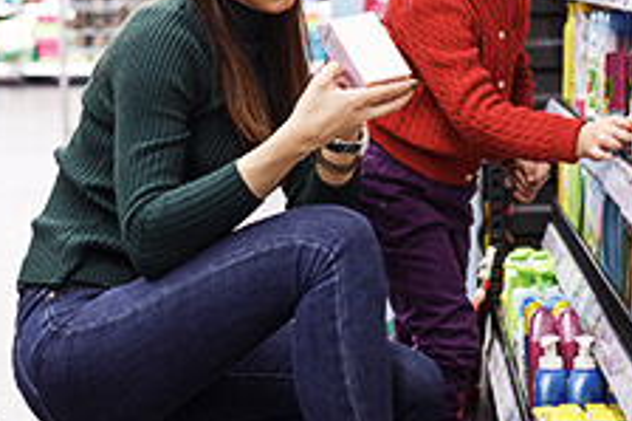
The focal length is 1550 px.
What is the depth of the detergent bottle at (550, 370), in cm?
277.1
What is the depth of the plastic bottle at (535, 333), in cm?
289.6
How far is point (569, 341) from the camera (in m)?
2.85
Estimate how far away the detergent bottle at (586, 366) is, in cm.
271.7
